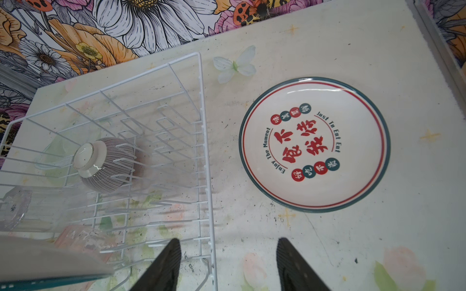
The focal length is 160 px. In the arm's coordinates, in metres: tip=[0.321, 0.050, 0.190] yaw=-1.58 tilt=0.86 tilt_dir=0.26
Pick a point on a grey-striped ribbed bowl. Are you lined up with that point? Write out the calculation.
Grey-striped ribbed bowl: at (101, 183)
Going straight down, the gripper lands at: (260, 228)
Offset right in the picture ≈ -0.275 m
Offset up in the picture ≈ 0.072 m
Picture right, in the arm's axes = (cos(yaw), sin(yaw)) = (cos(-1.58), sin(-1.58)) = (-0.009, -1.000)
Picture up, in the arm's axes = (-sin(yaw), cos(yaw)) = (1.000, -0.009)
Move = offset right * picture right + offset up * picture up = -0.275 * (-0.009, -1.000) + 0.072 * (1.000, -0.009) = (0.074, 0.274) m
New position = tip + move = (0.321, 0.050) + (0.074, 0.274) = (0.395, 0.324) m
Length of the move = sqrt(0.074^2 + 0.274^2) = 0.284 m
Lined up (within 0.02 m)? 0.284 >= 0.02, so no
